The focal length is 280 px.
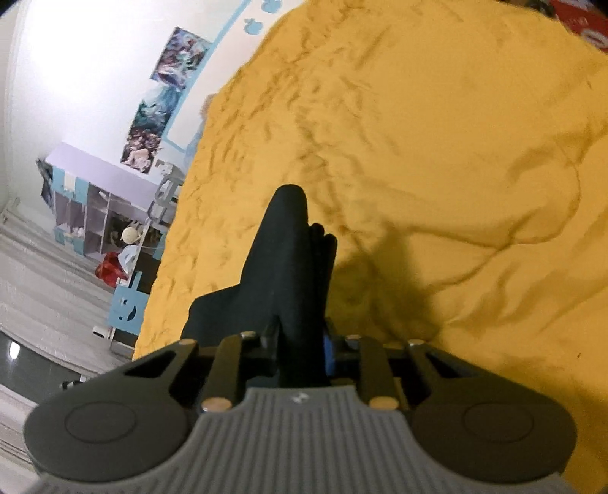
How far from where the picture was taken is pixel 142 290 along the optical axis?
2242 mm

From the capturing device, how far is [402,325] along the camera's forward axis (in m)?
0.184

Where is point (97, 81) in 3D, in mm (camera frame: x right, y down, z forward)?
(-1443, -1234, 1356)

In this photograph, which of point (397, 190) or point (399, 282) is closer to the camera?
point (399, 282)

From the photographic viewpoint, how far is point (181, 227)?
116.3cm

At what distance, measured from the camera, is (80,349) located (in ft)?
6.630

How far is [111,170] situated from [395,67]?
2.358 m

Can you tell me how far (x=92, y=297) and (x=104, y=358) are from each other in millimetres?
669

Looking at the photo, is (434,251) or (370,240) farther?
(370,240)

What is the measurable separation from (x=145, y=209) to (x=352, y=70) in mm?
2081

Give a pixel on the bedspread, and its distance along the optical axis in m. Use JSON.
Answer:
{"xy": [437, 132], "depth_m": 0.221}

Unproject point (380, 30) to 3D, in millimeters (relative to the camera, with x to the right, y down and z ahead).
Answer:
(162, -452, 427)

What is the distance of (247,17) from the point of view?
3.769 feet

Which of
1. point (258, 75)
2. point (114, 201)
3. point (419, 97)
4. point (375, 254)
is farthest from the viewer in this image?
point (114, 201)

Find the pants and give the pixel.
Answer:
(285, 258)

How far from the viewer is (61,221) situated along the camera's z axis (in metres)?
2.101

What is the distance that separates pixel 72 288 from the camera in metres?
2.252

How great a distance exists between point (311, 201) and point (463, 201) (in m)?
0.216

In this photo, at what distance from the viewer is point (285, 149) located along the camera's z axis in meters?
0.539
